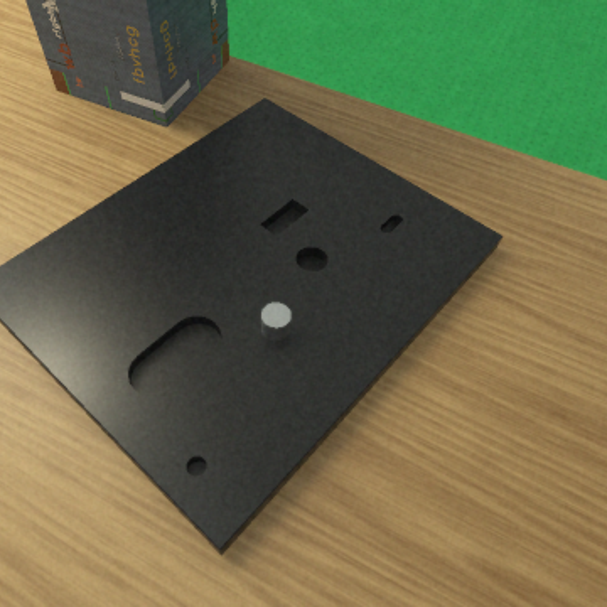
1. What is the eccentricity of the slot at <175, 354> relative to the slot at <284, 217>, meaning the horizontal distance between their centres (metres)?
About 0.092 m.
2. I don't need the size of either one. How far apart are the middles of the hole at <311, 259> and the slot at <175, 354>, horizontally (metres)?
About 0.079 m.
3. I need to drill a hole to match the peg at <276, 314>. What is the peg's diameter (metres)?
About 0.012 m.
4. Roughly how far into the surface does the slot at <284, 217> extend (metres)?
About 0.006 m.
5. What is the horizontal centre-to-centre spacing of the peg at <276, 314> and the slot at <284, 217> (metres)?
About 0.066 m.
